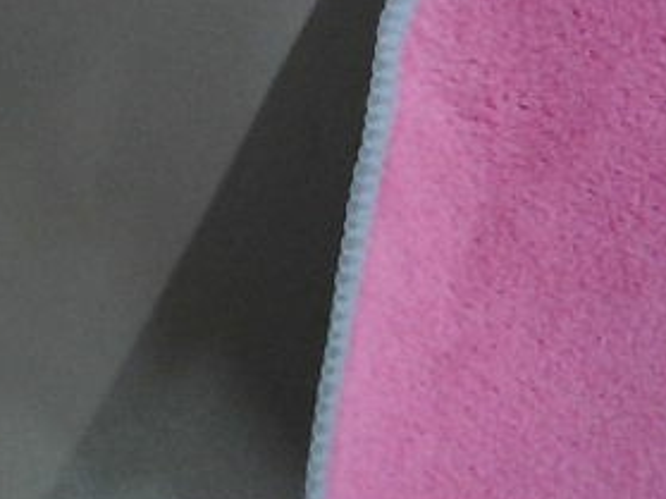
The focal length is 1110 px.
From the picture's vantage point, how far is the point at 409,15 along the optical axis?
19.9 centimetres

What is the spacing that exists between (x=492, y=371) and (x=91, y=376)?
0.075 metres

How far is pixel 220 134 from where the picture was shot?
7.62 inches

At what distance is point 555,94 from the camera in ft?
0.691

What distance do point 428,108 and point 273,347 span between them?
0.052 m

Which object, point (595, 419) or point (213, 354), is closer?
point (213, 354)

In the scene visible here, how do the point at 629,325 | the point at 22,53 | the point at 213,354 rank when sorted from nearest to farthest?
the point at 22,53
the point at 213,354
the point at 629,325

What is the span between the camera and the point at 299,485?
0.213 meters

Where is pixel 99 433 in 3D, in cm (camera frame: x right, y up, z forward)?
(-4.2, -3.3, 19.8)

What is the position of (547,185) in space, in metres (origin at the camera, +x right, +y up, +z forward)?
(0.040, 0.012, 0.213)

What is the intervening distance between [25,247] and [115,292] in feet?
0.059

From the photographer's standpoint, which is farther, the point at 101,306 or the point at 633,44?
the point at 633,44

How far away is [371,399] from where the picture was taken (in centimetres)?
21.2

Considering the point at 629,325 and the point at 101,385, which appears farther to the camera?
the point at 629,325

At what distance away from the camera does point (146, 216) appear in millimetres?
192

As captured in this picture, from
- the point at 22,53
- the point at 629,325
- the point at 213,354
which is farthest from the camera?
the point at 629,325

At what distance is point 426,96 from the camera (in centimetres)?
20.3

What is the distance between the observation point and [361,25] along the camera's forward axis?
7.79 inches

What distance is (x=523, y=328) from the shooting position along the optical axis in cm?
21.6

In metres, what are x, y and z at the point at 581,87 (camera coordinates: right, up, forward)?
(0.047, 0.031, 0.212)

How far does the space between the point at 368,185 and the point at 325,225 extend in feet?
0.035

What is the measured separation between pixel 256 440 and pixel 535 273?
0.061m

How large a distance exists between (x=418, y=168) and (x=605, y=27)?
45 mm
